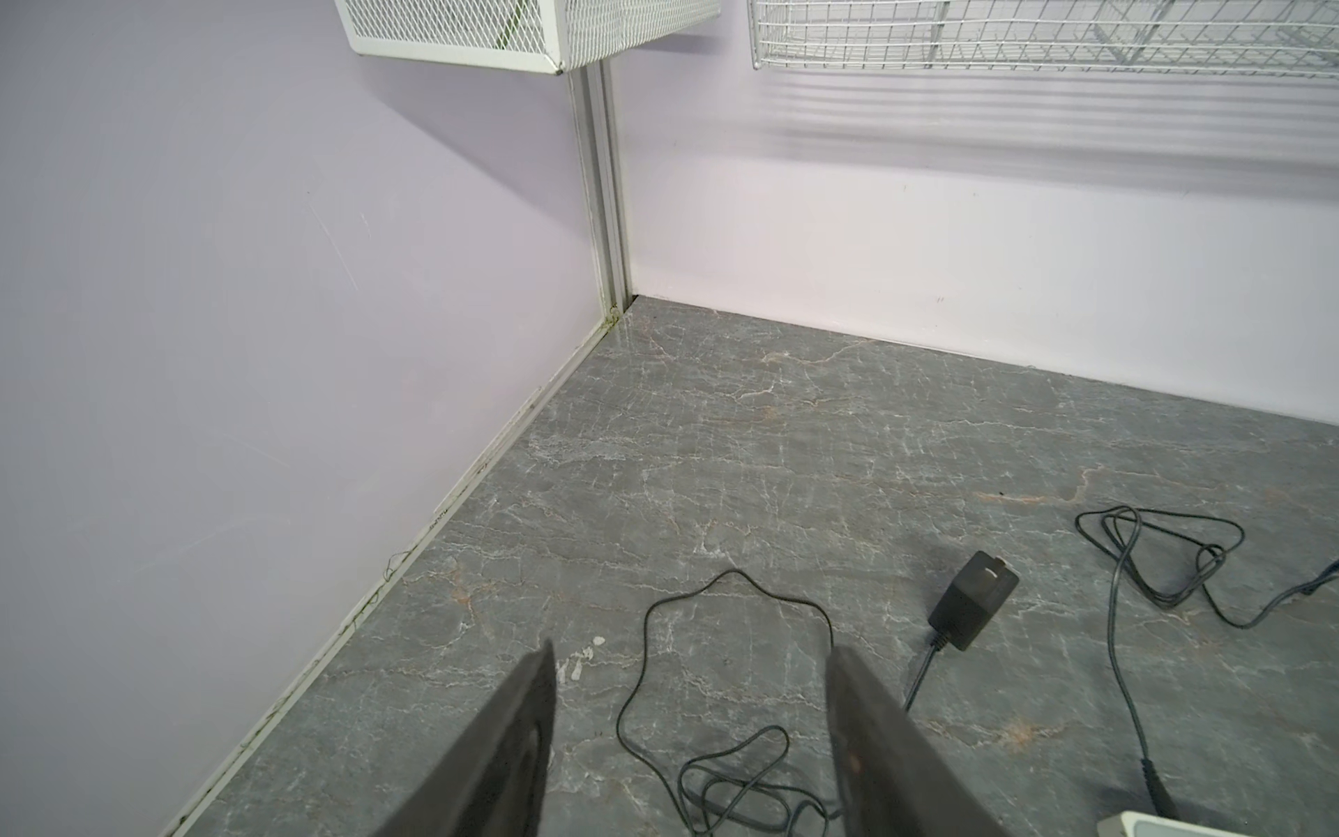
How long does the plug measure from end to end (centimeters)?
5.9 centimeters
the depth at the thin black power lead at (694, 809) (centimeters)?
25.3 centimeters
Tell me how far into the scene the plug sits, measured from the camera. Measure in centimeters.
28.4 centimeters
